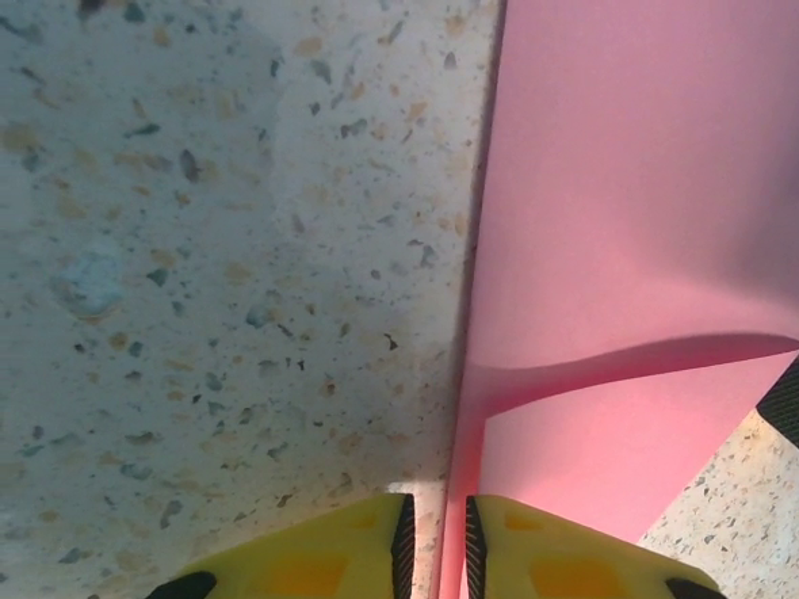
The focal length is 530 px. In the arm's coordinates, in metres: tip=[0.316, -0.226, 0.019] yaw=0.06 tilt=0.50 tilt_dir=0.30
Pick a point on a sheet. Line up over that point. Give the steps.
Sheet: at (638, 243)
Going straight down, the gripper lands at: (418, 489)
Error right in the picture ≈ 0.049 m
Error up in the picture ≈ 0.043 m
Picture right, in the arm's axes = (cos(yaw), sin(yaw)) = (cos(0.06), sin(0.06)) = (0.998, 0.060)
Picture up, in the arm's axes = (-sin(yaw), cos(yaw)) = (-0.060, 0.998)
Move = error right * picture right + error up * picture up = 0.049 * (0.998, 0.060) + 0.043 * (-0.060, 0.998) = (0.046, 0.046) m
Target = tip + move = (0.316, -0.226) + (0.046, 0.046) = (0.362, -0.180) m
Distance to move = sqrt(0.046^2 + 0.046^2) = 0.065 m
Already lined up (within 0.02 m)? 0.065 >= 0.02, so no
